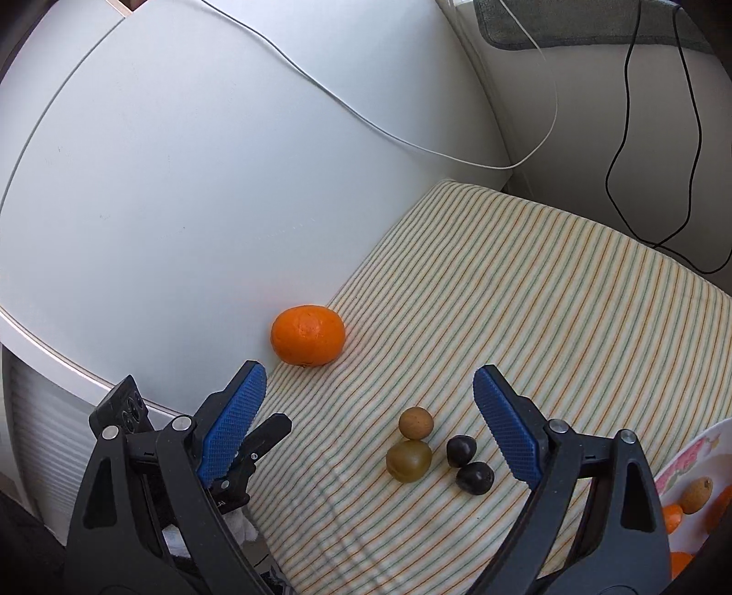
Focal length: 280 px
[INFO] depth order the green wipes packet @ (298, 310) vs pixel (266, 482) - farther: Not in this picture.
[INFO] green-brown fruit pixel: (408, 460)
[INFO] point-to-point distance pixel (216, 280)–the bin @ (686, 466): Can't see any bin.
